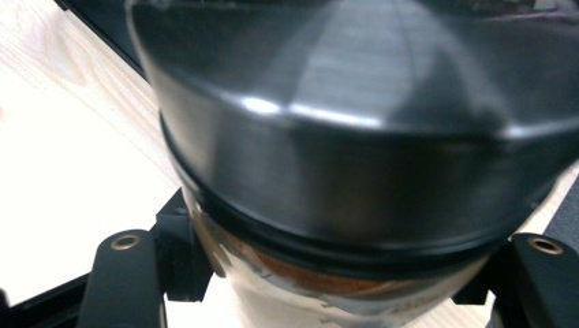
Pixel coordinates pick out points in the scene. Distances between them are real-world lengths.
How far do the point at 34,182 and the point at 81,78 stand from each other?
0.142 meters

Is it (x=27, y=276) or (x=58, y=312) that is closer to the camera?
(x=58, y=312)

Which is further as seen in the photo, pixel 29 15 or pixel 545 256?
pixel 29 15

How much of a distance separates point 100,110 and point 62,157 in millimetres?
74

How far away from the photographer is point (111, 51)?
0.399m

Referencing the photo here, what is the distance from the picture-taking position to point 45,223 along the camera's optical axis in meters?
0.349

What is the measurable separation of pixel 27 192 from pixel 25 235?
0.051 meters

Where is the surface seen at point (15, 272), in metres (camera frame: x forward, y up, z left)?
(0.336, -0.124, 0.311)

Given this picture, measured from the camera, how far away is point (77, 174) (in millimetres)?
361

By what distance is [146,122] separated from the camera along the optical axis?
0.385 m

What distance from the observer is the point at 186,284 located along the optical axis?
0.246 ft

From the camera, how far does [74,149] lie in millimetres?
366

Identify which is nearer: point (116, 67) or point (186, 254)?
point (186, 254)

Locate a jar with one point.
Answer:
[355, 170]

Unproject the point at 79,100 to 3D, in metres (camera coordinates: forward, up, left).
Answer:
(0.380, 0.082, 0.269)

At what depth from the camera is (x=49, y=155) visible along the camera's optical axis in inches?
14.23

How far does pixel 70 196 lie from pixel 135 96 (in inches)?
5.77

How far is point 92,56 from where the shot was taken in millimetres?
394
